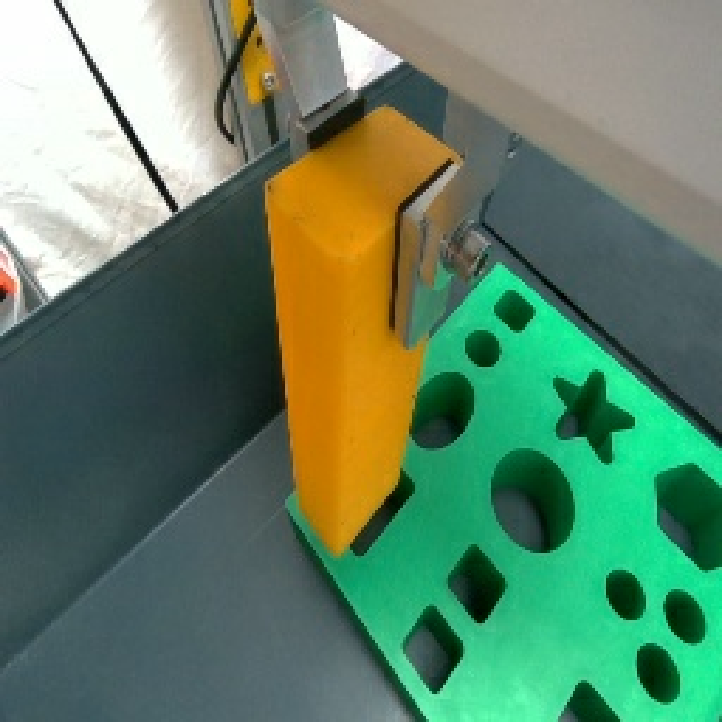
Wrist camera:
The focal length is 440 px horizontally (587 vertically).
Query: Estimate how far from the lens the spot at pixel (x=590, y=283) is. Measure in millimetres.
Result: It's 394 millimeters away.
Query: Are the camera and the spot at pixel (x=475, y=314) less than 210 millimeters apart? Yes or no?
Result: no
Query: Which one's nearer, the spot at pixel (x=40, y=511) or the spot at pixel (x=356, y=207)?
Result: The spot at pixel (x=356, y=207).
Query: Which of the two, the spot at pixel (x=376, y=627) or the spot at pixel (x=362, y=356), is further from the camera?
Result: Probably the spot at pixel (x=376, y=627).
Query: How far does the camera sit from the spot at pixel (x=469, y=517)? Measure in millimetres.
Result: Depth: 279 millimeters.
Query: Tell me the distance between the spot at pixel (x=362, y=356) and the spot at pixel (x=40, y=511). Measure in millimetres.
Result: The distance is about 252 millimeters.
